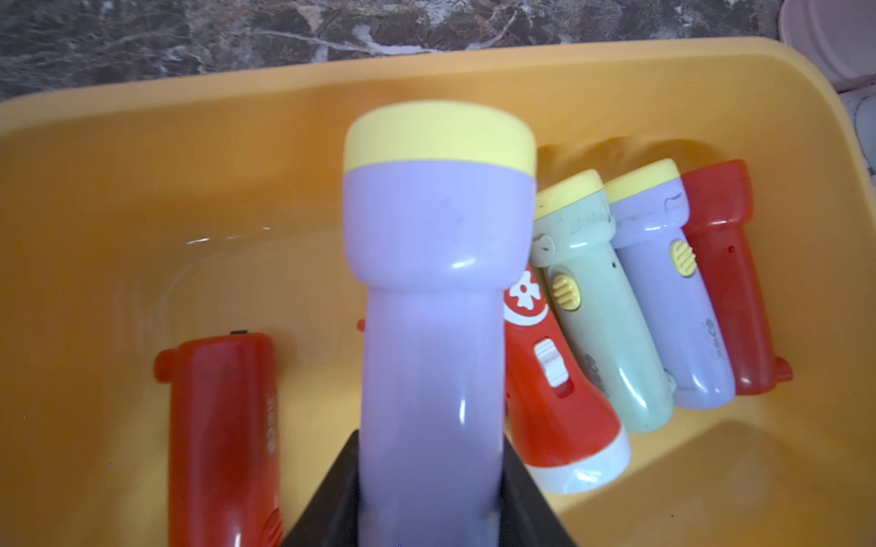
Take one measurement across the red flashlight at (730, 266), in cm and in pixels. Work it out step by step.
Actual size ≈ 11.5 cm
Endpoints: (708, 167), (759, 393)
Size in the image = sqrt((759 - 708)^2 + (393 - 167)^2) = 232 px
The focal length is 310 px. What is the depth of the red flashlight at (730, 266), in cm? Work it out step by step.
Distance = focal length * actual size / size in the image = 310 * 11.5 / 232 = 15.4 cm
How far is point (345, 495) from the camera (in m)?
0.069
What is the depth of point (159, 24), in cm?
15.2
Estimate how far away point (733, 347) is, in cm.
15.9
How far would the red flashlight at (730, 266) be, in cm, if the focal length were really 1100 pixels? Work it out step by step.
Distance = focal length * actual size / size in the image = 1100 * 11.5 / 232 = 54.5 cm
